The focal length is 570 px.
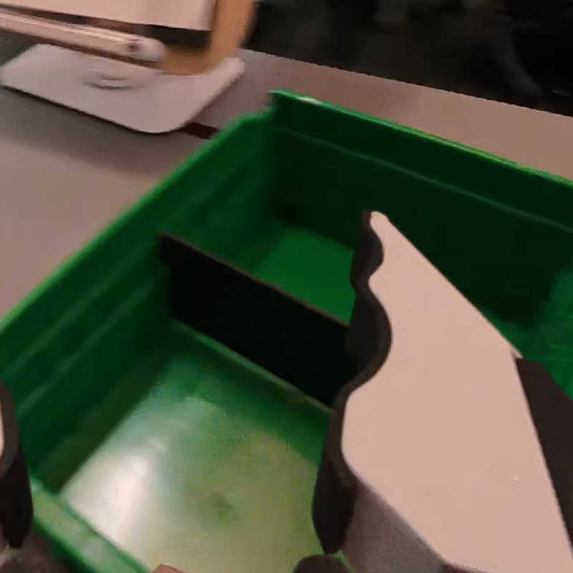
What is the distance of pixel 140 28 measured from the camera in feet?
1.37

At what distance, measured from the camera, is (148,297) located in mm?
332

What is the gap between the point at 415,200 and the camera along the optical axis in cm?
39.0

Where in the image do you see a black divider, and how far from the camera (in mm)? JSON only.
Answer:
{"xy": [251, 307], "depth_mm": 315}

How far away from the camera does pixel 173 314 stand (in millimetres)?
363

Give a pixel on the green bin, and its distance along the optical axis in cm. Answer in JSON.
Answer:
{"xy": [452, 165], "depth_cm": 36.6}

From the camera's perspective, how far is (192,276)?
1.058 feet

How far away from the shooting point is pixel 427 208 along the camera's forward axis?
1.277 ft

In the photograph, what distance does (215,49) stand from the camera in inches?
16.39
